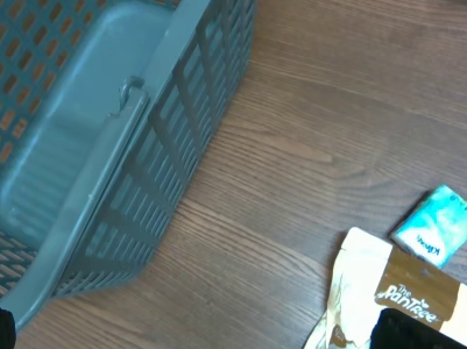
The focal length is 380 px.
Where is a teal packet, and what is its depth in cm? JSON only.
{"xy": [445, 220], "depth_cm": 37.7}
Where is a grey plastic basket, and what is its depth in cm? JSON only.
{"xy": [20, 98], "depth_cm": 46.9}
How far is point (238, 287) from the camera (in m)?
0.427
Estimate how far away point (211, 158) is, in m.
0.475
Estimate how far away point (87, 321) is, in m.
0.450
